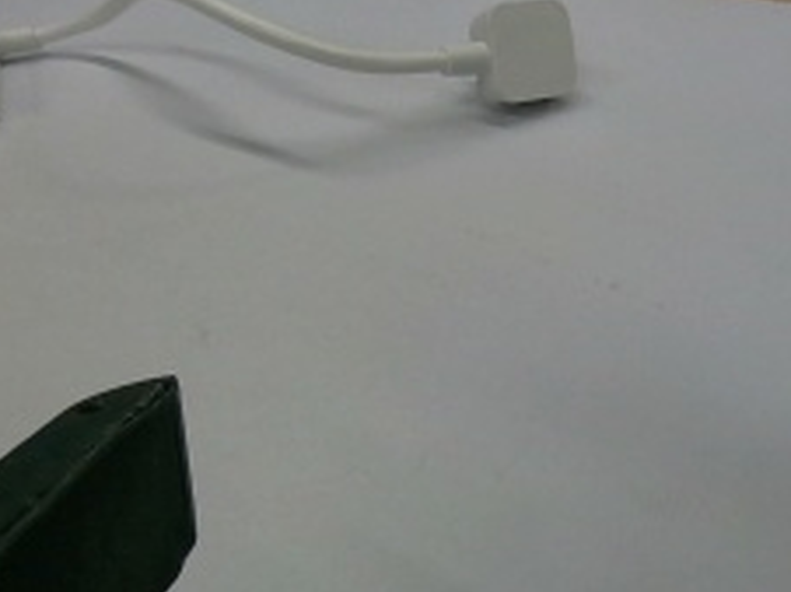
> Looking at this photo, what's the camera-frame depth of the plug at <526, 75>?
28.5 cm.
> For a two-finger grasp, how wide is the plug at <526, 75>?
3.2 cm.
